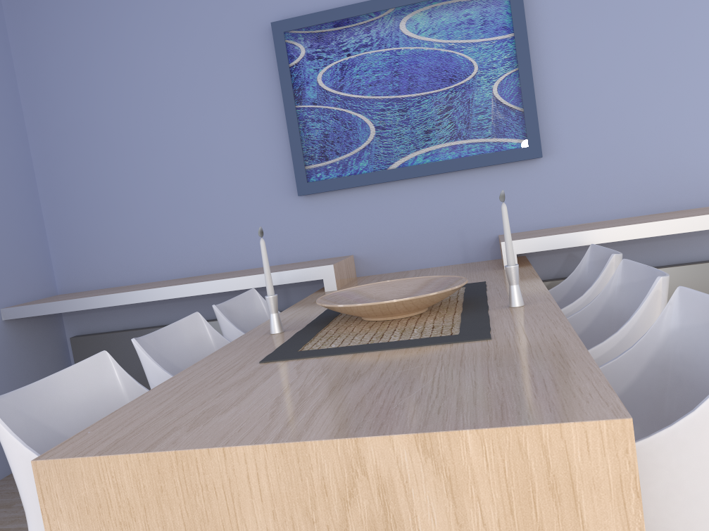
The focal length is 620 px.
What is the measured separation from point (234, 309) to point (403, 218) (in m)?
1.05

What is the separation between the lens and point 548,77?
10.00 ft

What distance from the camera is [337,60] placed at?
318 centimetres

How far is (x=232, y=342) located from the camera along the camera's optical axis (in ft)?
6.44

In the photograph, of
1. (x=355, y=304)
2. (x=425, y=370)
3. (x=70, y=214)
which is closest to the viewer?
(x=425, y=370)

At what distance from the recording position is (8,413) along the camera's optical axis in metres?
1.40

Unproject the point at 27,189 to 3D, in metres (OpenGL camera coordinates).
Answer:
(-1.88, 0.44, -3.60)

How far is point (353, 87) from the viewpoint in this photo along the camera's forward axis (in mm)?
3176

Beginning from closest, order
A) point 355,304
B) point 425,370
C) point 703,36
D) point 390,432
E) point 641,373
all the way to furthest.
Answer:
1. point 390,432
2. point 425,370
3. point 641,373
4. point 355,304
5. point 703,36

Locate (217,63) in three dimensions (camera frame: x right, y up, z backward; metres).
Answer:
(-0.74, 1.09, -3.38)

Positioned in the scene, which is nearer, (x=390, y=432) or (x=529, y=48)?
(x=390, y=432)

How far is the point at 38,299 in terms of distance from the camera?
3555 millimetres

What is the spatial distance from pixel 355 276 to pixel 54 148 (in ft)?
6.30

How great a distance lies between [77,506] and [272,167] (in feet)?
8.12

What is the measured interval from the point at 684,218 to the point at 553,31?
1114 millimetres

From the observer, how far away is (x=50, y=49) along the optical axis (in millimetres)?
3565

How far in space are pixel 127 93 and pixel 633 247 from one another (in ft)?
9.24

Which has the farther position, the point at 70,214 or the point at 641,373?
the point at 70,214

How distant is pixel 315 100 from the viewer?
3.22m

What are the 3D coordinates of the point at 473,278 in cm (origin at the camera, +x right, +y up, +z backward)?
(50, -5, -262)

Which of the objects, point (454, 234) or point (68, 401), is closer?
point (68, 401)

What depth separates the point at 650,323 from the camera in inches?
62.7

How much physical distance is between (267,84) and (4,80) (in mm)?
1527
